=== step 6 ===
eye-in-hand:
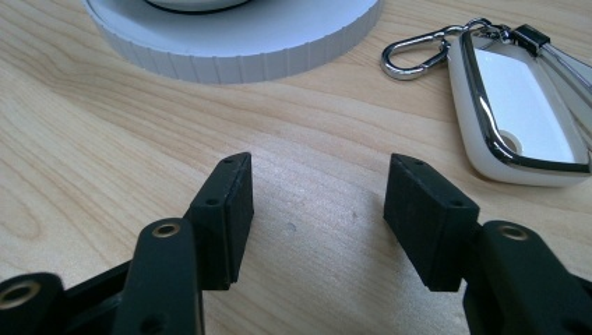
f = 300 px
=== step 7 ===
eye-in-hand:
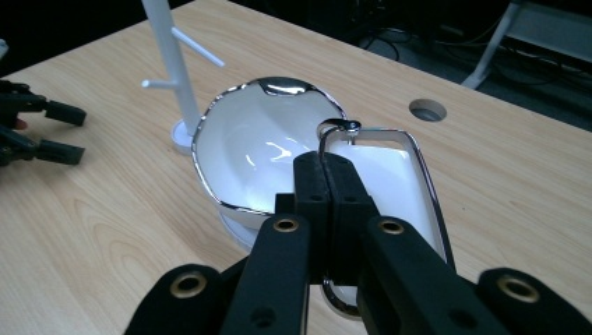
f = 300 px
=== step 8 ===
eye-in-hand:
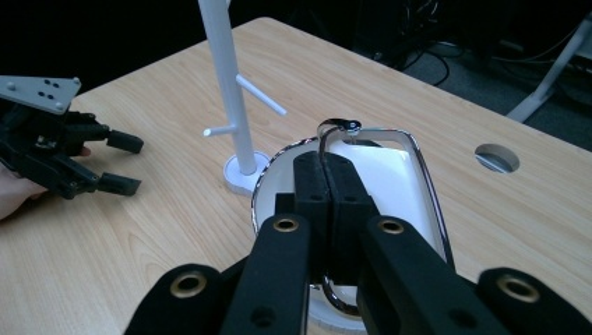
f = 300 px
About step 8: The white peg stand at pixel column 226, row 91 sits 0.273 metres from the camera.
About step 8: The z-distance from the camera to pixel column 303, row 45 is 0.578 metres.
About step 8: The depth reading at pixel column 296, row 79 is 0.500 metres.
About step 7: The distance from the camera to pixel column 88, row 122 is 0.400 metres.
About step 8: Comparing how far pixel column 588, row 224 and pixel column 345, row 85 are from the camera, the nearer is pixel column 588, row 224.
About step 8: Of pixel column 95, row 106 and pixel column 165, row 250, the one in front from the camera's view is pixel column 165, row 250.
